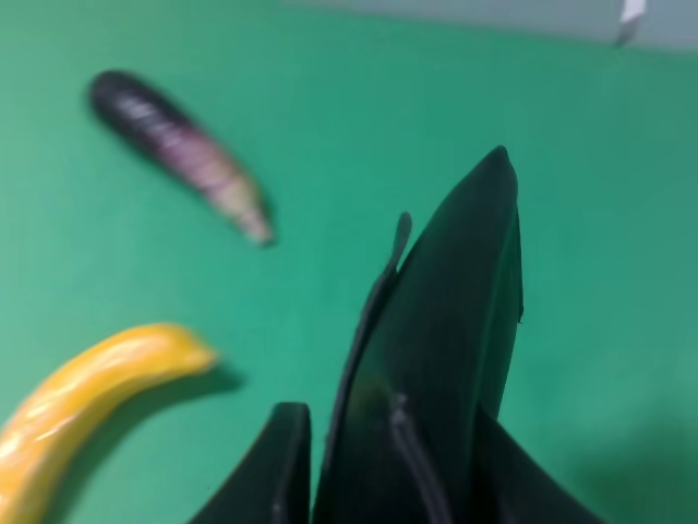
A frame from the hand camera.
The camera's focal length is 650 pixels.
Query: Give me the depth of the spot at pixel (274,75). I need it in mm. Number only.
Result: 475
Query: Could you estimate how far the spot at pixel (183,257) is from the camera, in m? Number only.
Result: 0.412
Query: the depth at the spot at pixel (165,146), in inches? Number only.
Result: 16.5
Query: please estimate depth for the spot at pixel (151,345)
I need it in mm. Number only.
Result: 350
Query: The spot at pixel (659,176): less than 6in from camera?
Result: No
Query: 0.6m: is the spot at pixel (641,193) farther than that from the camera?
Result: No
